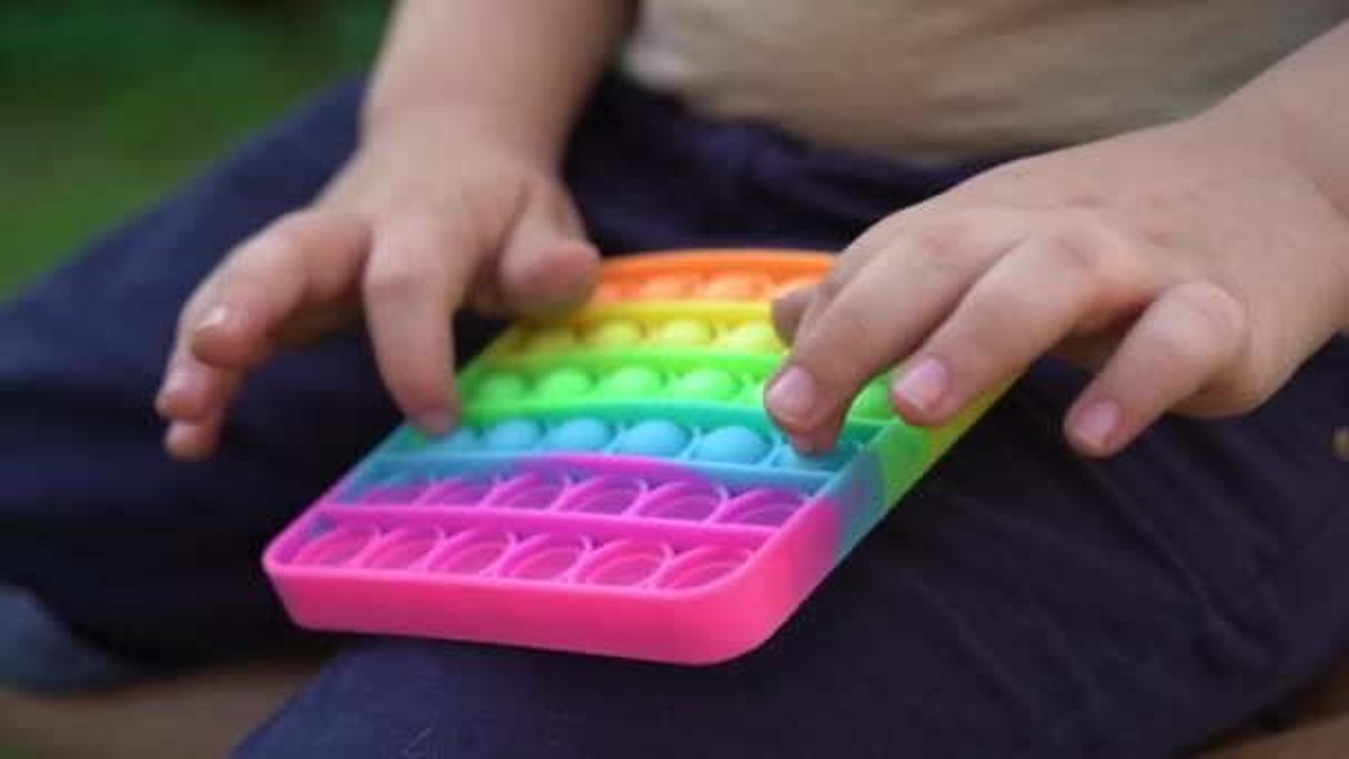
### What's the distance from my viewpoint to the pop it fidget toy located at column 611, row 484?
593 millimeters.

